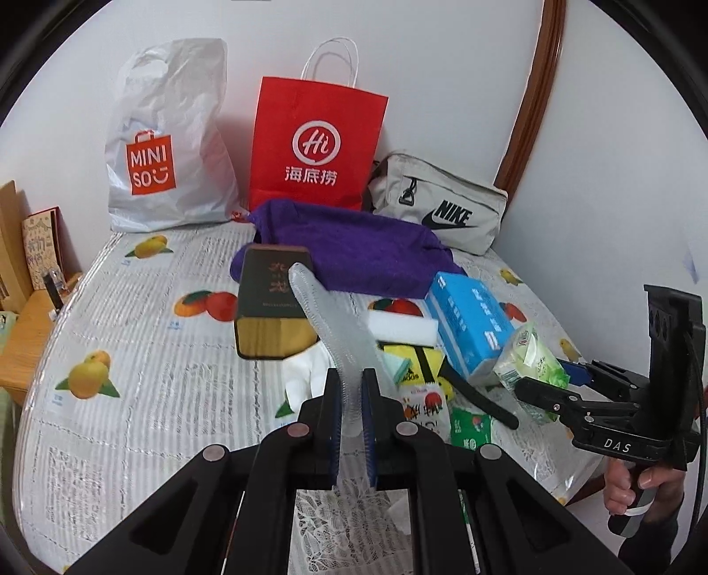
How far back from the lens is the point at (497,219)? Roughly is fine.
Around 57cm.
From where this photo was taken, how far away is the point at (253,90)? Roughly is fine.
Around 40cm.
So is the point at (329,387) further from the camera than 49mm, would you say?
Yep.
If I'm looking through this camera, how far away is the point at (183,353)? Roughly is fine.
Around 24cm.
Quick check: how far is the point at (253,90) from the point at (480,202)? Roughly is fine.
Around 56cm.
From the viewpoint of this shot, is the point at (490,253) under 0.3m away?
Nope.
